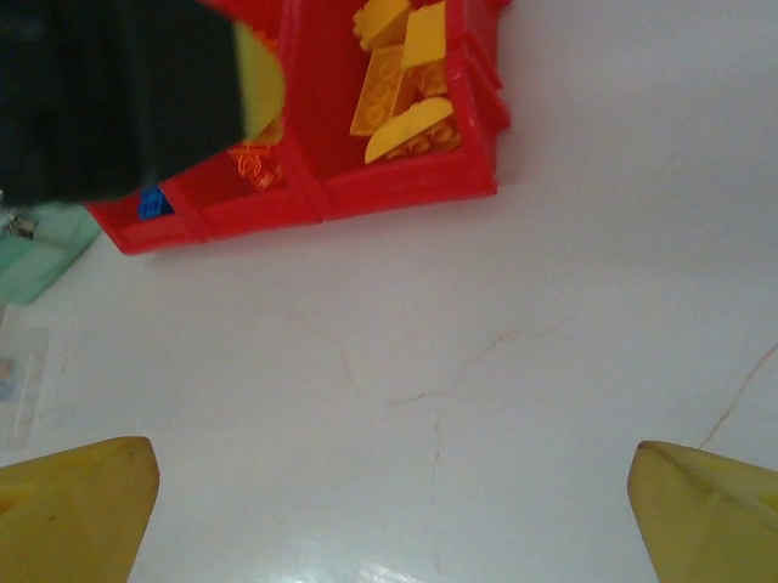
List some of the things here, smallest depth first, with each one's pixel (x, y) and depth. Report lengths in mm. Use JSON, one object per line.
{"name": "yellow toy brick", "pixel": [263, 81], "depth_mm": 157}
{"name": "yellow toy brick", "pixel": [424, 50], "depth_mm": 276}
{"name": "yellow toy brick", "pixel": [428, 125], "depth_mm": 280}
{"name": "red plastic bin", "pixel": [326, 175], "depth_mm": 306}
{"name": "yellow toy brick", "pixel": [388, 90], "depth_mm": 317}
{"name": "green plastic container", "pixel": [28, 266], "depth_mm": 526}

